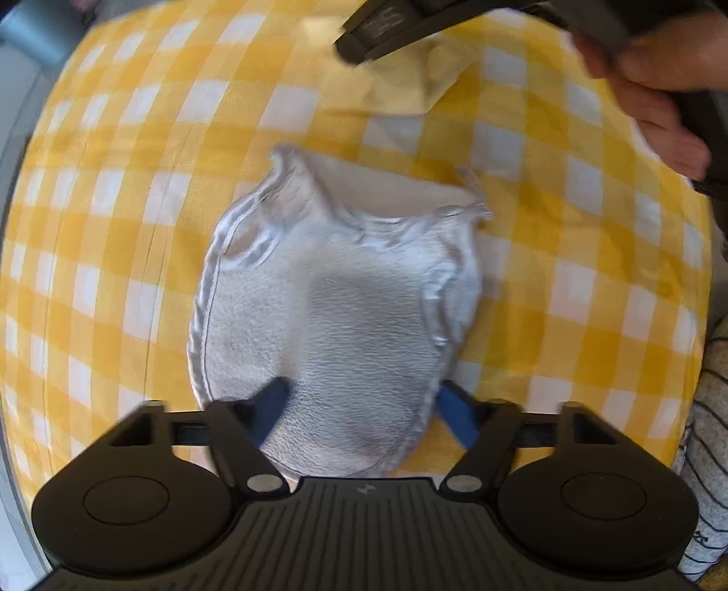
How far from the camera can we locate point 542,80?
0.185 meters

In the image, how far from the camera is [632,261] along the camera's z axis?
18.5 cm

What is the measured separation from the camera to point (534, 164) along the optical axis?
0.186 meters

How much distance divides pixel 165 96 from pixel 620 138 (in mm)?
346

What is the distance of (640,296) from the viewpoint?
0.184 metres

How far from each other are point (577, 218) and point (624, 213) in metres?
0.048

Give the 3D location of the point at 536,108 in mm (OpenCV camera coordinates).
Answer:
(117, -134, 186)

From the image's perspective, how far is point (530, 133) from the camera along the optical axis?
0.610 feet

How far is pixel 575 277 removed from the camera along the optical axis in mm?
186

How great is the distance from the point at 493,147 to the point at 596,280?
0.109 m

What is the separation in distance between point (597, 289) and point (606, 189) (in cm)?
7.3

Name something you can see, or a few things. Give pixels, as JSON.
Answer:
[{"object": "white garment", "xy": [336, 296]}, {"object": "checkered tablecloth", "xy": [113, 227]}]

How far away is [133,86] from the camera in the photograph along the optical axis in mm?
183

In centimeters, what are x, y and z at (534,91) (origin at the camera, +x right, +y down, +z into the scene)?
(11.9, -15.0, 18.5)

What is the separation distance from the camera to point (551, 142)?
0.186 m
